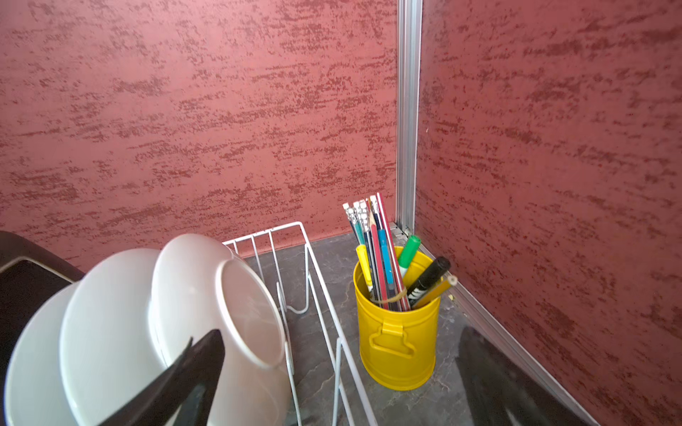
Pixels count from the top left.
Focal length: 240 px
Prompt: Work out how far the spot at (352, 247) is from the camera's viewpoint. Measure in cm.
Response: 49.5 centimetres.

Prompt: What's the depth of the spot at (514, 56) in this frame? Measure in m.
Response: 0.275 metres.

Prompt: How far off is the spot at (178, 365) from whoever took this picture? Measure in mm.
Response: 76 millimetres.

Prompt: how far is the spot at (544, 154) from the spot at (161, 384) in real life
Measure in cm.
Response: 35.4 centimetres.

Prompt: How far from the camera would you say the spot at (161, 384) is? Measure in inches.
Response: 2.7 inches.

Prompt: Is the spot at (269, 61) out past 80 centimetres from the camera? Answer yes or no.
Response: No.

